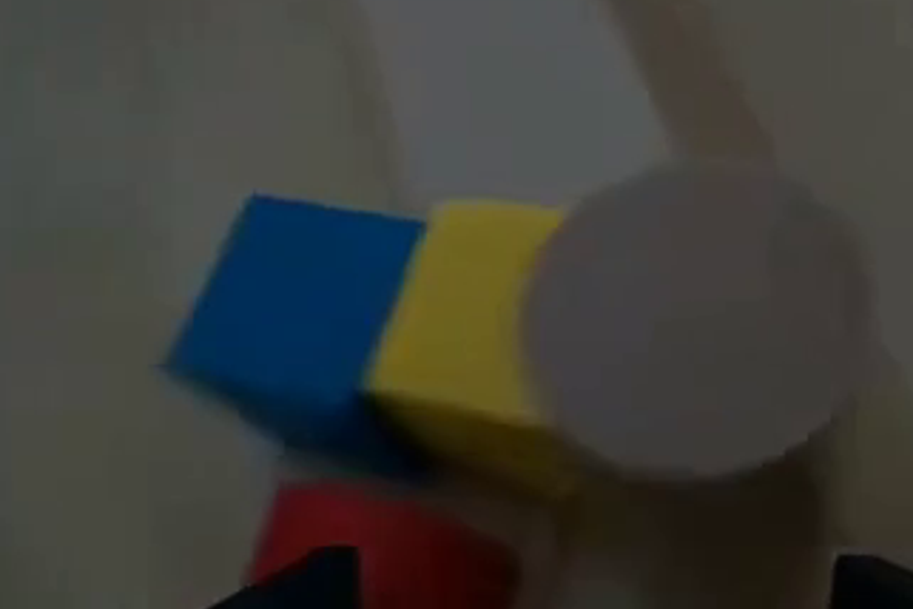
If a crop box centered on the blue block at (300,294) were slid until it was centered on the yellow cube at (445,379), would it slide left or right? right
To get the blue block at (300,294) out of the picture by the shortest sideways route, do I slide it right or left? left
